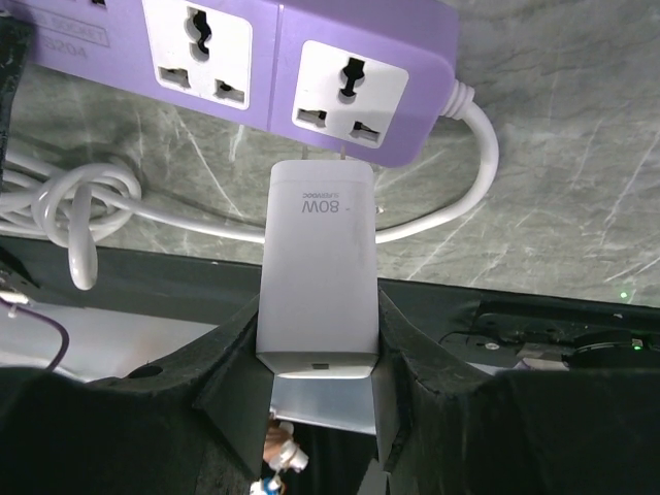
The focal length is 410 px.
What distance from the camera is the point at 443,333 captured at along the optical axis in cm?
33.6

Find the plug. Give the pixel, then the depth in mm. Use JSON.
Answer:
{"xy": [318, 268], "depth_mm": 106}

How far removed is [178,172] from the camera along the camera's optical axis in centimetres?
23.0

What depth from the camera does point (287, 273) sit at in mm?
106

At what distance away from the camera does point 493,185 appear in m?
0.195

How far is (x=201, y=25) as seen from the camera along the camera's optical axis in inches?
4.91

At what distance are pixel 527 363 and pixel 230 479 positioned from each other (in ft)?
1.059

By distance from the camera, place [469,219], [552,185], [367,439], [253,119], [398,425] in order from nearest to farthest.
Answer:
1. [398,425]
2. [253,119]
3. [552,185]
4. [469,219]
5. [367,439]

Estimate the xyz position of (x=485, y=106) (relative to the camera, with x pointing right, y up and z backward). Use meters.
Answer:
(0.059, 0.055, -0.162)

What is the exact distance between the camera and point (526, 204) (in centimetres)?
20.1

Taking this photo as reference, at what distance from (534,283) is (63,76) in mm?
282

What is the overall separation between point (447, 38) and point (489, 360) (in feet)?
1.008

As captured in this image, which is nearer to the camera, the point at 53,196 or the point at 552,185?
the point at 552,185

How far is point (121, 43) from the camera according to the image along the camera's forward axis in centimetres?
13.2

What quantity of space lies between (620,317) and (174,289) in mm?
345

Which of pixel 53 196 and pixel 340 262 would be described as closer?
pixel 340 262

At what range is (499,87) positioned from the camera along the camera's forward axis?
0.503ft

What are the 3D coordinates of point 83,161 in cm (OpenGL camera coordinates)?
(-15.0, 5.0, -23.7)
